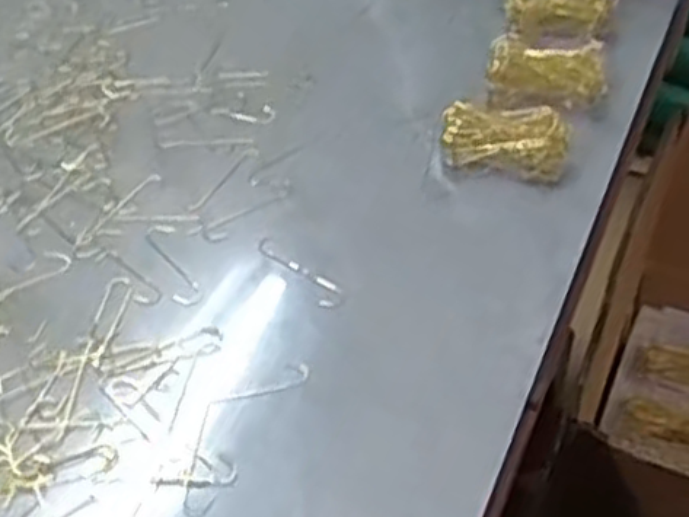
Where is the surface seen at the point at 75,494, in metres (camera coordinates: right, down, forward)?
(-0.114, 0.100, 0.424)

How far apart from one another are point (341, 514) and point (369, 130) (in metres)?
0.28

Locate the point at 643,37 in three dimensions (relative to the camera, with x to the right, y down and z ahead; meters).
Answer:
(0.202, -0.150, 0.687)

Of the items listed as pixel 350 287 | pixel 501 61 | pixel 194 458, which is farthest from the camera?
pixel 501 61

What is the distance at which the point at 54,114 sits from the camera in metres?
0.63

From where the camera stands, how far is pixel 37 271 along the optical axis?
1.725 feet

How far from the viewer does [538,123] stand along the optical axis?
1.896 ft

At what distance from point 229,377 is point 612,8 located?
1.285 feet

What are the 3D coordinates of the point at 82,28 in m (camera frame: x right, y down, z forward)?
(-0.186, -0.163, 0.708)

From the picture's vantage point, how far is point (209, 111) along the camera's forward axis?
2.071 ft

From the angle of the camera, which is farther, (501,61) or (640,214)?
(640,214)

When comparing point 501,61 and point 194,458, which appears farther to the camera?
point 501,61

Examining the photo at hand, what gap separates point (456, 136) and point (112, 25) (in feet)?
0.91

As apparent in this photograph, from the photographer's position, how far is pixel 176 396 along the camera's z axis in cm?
46.3

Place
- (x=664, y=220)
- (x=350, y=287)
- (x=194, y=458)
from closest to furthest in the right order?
(x=194, y=458) → (x=350, y=287) → (x=664, y=220)

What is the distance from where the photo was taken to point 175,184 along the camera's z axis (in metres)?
0.57

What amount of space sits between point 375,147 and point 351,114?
3.4 centimetres

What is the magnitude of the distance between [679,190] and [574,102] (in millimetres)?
218

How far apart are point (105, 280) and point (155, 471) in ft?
0.40

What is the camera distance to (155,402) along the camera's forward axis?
0.46 metres

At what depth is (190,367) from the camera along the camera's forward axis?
474 mm

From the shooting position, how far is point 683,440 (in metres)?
0.82

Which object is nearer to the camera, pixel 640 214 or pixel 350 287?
pixel 350 287
